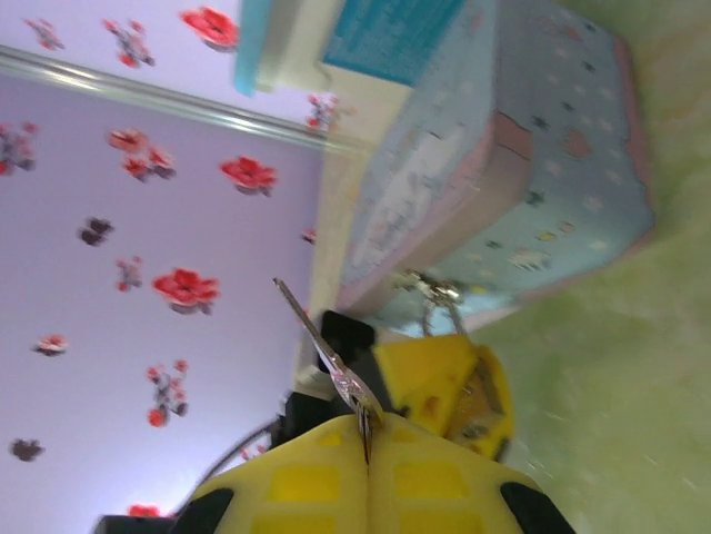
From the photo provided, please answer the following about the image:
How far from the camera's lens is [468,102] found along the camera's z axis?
172mm

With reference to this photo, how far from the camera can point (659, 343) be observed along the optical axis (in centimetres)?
17.0

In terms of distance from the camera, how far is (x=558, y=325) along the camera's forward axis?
221mm

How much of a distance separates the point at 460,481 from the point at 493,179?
10.5 cm

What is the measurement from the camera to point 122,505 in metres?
0.688

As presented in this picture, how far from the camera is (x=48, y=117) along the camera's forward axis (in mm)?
823

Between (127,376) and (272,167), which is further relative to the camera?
(272,167)

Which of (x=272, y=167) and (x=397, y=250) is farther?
(x=272, y=167)

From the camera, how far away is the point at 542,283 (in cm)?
20.7

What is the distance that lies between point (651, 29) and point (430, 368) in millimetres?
185

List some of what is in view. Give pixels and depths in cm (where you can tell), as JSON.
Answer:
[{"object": "padlock", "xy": [480, 404], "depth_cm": 17.0}, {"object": "key", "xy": [328, 350]}]

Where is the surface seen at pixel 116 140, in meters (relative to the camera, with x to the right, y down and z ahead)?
(-0.481, -0.252, 0.851)

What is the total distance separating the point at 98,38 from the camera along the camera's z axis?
2.516ft

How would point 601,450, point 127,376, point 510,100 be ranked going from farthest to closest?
point 127,376
point 601,450
point 510,100

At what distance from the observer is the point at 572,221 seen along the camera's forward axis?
0.159 m

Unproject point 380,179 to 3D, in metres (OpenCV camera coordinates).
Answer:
(0.014, -0.056, 0.277)

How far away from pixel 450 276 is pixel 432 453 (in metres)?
0.138
